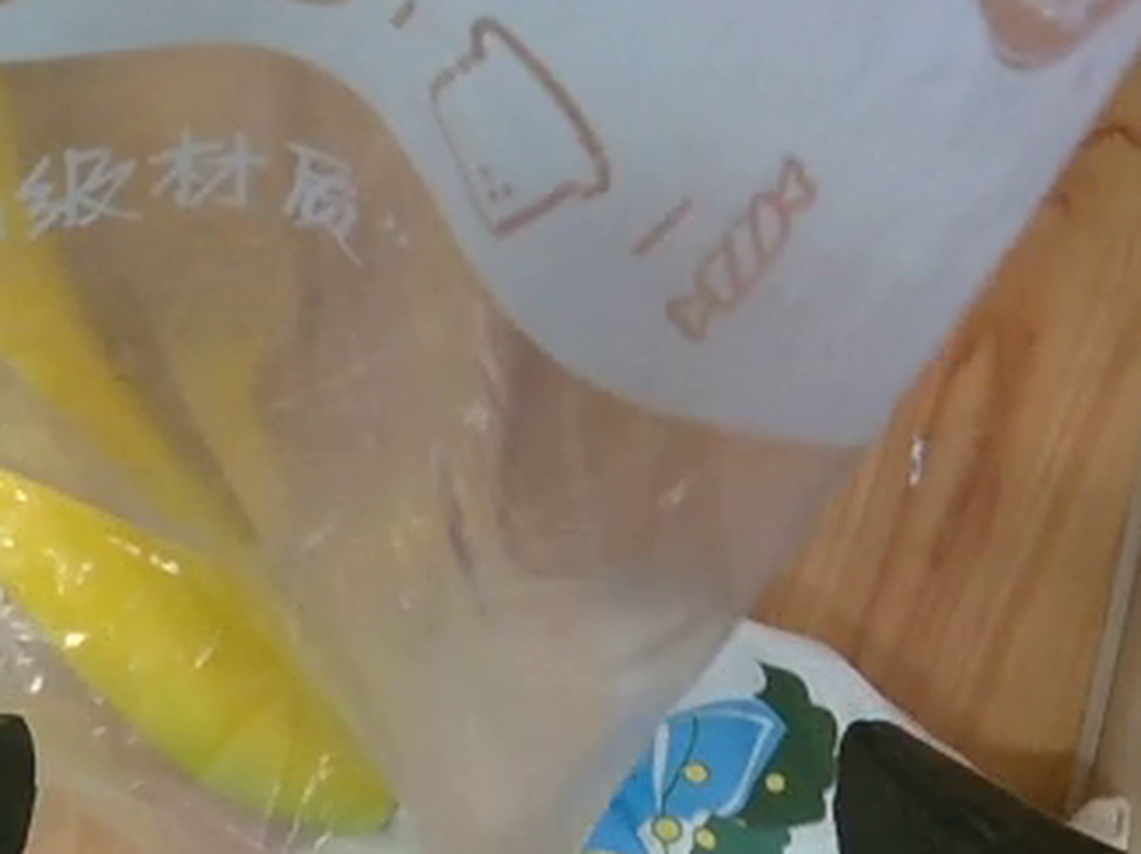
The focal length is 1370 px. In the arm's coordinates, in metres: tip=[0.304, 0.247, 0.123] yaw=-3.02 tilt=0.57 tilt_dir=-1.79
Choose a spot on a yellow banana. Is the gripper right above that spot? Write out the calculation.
Yellow banana: at (173, 638)
Where the gripper would land: (329, 493)
Offset right in the picture ≈ -0.028 m
Offset up in the picture ≈ -0.019 m
Picture right, in the arm's axes = (cos(yaw), sin(yaw)) = (cos(-3.02), sin(-3.02)) = (-0.993, -0.121)
Picture up, in the arm's axes = (-sin(yaw), cos(yaw)) = (0.121, -0.993)
Move = offset right · picture right + offset up · picture up = -0.028 · (-0.993, -0.121) + (-0.019) · (0.121, -0.993) = (0.026, 0.022) m
Target = tip + move = (0.304, 0.247) + (0.026, 0.022) = (0.330, 0.269) m
Length of the move = √(0.026² + 0.022²) = 0.034 m
Lined up (within 0.02 m)? 0.034 ≥ 0.02, so no
